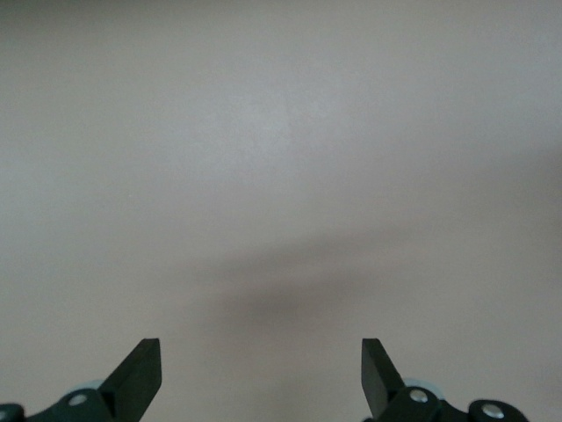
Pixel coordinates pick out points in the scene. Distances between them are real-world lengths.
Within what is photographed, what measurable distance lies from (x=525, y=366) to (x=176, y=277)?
0.606 metres

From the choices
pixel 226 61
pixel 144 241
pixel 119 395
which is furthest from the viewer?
pixel 144 241

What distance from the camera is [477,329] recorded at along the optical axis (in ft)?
1.857

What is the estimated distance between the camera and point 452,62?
1.684 feet

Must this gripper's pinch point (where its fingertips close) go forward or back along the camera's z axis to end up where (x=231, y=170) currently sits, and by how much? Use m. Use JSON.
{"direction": "forward", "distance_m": 0.367}

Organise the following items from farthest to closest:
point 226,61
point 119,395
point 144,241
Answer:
1. point 144,241
2. point 226,61
3. point 119,395

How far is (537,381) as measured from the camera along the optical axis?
1.898 feet

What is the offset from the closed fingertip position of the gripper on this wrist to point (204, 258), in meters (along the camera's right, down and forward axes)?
(-0.118, 0.007, 0.384)

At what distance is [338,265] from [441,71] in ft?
1.111

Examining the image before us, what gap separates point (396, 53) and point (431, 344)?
47.2 cm

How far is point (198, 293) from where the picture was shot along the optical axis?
55.6 centimetres

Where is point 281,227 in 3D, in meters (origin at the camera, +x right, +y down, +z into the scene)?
(-0.004, 0.020, 0.543)

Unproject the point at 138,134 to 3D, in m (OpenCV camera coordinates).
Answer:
(-0.225, -0.123, 0.524)

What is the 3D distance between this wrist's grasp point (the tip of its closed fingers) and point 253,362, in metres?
0.449

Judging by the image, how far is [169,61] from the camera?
511mm

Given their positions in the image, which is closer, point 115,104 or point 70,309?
point 115,104

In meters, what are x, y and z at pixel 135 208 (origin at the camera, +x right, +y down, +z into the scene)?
(-0.235, -0.010, 0.538)

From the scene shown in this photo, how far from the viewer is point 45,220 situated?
1.770 ft

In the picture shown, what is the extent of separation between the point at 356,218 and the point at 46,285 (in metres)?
0.515

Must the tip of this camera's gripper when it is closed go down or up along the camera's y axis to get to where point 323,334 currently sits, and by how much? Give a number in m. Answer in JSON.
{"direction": "down", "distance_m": 0.137}

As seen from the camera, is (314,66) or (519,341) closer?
(314,66)

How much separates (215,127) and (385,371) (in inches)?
18.42

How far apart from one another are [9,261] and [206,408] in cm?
40.6

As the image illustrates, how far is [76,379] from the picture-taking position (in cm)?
57.3

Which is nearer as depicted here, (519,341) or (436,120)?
(436,120)

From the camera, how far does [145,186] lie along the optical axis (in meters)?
0.534

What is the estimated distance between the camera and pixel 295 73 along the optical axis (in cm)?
51.4
